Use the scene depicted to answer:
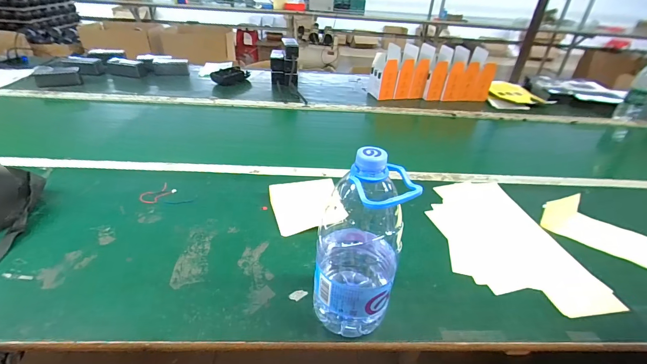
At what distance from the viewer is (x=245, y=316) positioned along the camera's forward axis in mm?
439

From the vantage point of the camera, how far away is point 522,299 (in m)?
0.479

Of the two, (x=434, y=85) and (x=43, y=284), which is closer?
(x=43, y=284)

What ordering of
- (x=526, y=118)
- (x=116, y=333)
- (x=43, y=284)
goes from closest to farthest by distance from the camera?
(x=116, y=333), (x=43, y=284), (x=526, y=118)

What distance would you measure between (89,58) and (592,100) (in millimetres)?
1950

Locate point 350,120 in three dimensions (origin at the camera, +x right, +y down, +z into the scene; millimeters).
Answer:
(117, -267, 1375)

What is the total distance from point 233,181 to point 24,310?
0.387 m

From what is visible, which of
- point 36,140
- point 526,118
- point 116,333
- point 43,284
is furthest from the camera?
point 36,140

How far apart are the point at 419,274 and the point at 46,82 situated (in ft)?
4.705

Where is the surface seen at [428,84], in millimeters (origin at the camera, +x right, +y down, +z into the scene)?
(397, -369, 1203)

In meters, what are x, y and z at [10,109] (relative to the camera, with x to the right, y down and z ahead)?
(-1.149, -0.267, 1.170)

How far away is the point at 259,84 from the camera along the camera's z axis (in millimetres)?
1345

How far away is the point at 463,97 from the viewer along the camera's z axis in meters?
1.254

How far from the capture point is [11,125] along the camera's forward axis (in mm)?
1221

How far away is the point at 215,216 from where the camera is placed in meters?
0.609

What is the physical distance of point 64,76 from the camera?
3.933ft

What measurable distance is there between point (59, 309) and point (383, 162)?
0.482m

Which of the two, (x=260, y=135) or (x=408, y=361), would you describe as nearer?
(x=408, y=361)

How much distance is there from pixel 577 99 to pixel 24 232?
5.376 feet

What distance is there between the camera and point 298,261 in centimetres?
52.9

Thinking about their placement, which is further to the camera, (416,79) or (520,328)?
(416,79)

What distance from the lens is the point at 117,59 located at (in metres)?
1.275

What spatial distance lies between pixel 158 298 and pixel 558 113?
136.6 centimetres
